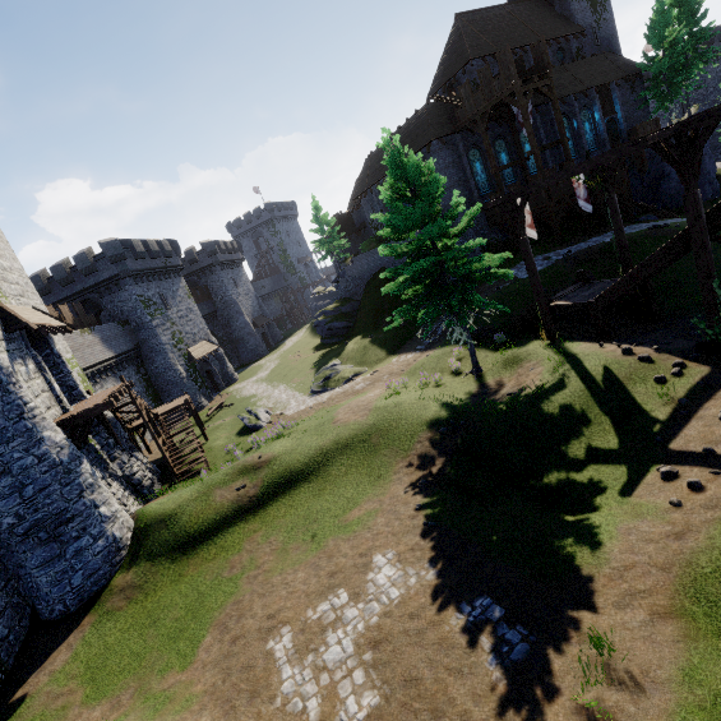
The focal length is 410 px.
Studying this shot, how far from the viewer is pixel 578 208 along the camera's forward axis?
2975 cm

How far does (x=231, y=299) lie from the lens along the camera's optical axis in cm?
5631

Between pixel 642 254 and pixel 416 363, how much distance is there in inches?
602

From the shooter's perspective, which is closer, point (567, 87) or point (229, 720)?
point (229, 720)

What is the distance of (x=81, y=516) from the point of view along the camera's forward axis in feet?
46.1

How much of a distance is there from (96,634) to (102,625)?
0.28m

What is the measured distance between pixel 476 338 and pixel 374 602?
1578 centimetres

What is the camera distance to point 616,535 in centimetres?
848

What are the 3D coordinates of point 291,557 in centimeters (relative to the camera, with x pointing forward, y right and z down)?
(1280, -217, 615)

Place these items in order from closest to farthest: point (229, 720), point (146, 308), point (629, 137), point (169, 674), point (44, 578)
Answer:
1. point (229, 720)
2. point (169, 674)
3. point (44, 578)
4. point (146, 308)
5. point (629, 137)

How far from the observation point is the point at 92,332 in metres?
30.0

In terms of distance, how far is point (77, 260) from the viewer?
114 ft

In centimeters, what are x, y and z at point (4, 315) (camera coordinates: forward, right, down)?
(1523, -1354, -171)

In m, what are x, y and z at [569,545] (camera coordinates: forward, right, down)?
(8.88, 4.48, 3.96)

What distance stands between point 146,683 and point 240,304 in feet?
171

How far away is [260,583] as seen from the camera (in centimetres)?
1207

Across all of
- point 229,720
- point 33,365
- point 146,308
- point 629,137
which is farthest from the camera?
point 629,137

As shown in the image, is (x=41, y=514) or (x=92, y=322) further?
(x=92, y=322)

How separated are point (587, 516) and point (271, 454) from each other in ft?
41.6

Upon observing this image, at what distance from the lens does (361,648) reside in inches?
337

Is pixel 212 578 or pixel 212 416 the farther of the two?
pixel 212 416

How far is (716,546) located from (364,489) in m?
9.86

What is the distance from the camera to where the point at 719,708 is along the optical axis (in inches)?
213
